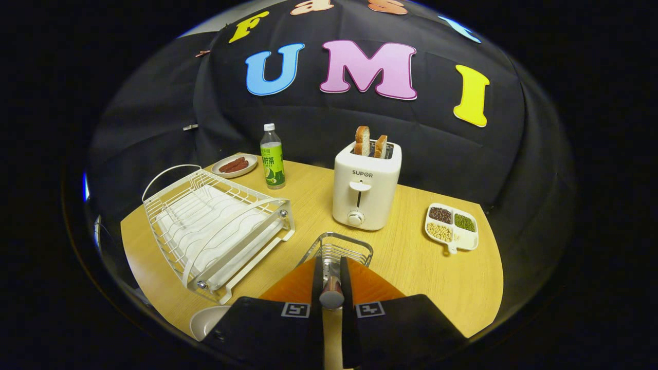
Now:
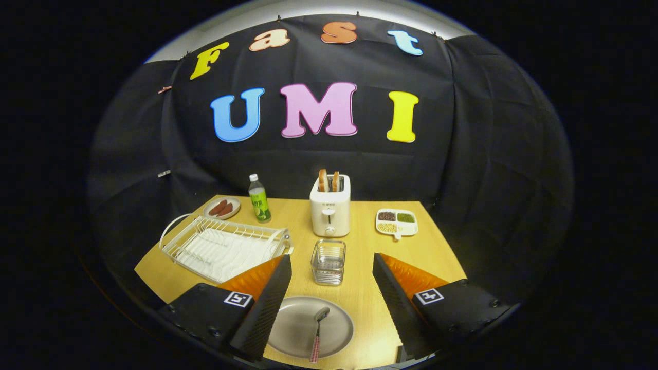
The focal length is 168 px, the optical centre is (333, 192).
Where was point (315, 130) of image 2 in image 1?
[363, 88]
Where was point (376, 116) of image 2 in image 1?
[441, 85]
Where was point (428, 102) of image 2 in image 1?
[499, 88]
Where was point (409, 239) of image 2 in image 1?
[464, 256]
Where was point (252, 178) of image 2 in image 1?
[267, 127]
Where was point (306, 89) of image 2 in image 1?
[353, 45]
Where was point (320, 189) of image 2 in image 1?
[354, 151]
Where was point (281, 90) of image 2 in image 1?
[324, 45]
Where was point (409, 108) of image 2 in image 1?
[480, 88]
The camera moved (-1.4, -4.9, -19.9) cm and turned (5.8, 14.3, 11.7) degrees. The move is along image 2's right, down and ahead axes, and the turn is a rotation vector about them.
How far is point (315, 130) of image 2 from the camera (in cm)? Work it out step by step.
In image 1: (363, 88)
Lens distortion: too large to triangulate
Estimated depth: about 72.0 cm
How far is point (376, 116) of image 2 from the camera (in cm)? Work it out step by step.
In image 1: (441, 85)
Lens distortion: too large to triangulate
Estimated depth: about 69.3 cm
